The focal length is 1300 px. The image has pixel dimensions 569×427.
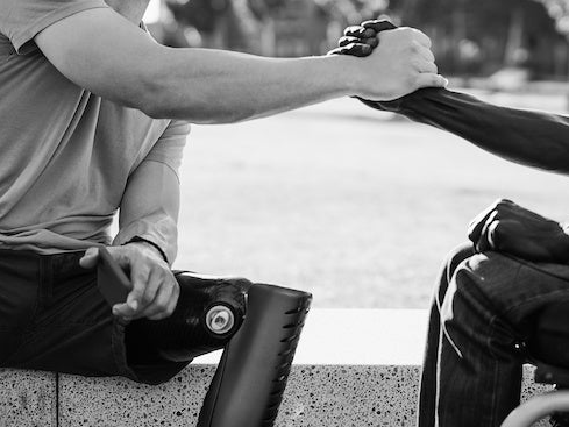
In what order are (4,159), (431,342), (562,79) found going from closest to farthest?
1. (431,342)
2. (4,159)
3. (562,79)

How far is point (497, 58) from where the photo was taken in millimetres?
73975

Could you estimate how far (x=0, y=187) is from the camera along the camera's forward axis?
294 cm

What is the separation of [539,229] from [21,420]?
1.40 metres

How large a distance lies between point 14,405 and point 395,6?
45091 millimetres

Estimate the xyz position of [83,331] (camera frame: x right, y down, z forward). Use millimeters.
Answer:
(-435, 254, 2884)

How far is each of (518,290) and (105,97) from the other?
1.06 m

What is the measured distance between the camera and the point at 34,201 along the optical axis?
9.76 feet

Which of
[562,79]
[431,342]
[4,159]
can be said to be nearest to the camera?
[431,342]

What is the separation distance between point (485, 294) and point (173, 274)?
0.82 metres

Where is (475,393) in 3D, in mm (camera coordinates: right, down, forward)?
(334, 316, 2280)

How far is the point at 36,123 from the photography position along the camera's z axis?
2938 mm

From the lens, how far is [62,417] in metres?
3.09

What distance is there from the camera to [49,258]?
9.54 feet

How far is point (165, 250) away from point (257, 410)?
48 centimetres

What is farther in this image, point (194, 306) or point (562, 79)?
point (562, 79)

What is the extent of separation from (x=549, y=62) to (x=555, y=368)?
2895 inches

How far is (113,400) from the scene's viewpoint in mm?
3062

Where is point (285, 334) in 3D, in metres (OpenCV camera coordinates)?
(0.00, 0.25, 2.70)

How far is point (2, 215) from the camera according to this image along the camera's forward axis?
9.63 feet

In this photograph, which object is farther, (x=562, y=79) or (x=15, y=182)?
(x=562, y=79)

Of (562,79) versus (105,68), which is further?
(562,79)

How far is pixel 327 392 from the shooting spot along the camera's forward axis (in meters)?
3.03
